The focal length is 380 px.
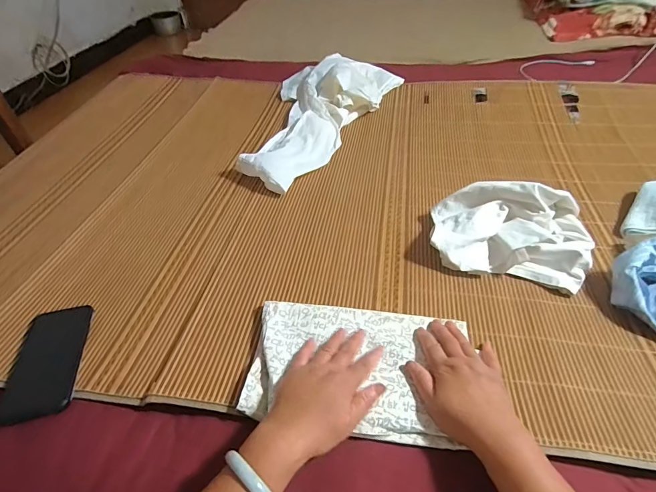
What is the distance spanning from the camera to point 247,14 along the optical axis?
5.815ft

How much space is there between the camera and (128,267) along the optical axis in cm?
63.4

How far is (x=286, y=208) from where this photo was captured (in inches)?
29.31

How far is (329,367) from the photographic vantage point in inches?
17.57

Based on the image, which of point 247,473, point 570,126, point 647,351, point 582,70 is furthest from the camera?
point 582,70

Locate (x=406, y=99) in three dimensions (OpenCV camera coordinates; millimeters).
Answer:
(221, -412, 1062)

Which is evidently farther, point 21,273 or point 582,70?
point 582,70

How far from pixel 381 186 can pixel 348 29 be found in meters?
1.16

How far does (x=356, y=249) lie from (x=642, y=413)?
0.43 metres

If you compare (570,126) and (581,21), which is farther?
(581,21)

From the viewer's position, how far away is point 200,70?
127.3cm

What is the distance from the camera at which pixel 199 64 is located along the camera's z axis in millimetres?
1314

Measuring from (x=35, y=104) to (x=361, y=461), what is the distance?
261.0cm

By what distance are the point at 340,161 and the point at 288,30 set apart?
1.10 metres

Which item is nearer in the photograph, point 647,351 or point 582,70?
point 647,351

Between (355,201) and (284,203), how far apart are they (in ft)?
0.46

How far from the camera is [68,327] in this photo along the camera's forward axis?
0.53 metres

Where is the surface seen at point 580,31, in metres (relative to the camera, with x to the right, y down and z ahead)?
(0.934, -0.794, 1.403)

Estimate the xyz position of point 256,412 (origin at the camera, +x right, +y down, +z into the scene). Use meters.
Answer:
(-0.083, 0.195, 0.442)

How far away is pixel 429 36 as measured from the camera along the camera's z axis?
150.2cm

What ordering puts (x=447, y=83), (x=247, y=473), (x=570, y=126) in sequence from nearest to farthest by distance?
(x=247, y=473) → (x=570, y=126) → (x=447, y=83)

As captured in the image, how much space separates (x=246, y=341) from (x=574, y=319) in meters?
0.47

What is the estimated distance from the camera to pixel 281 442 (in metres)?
0.37
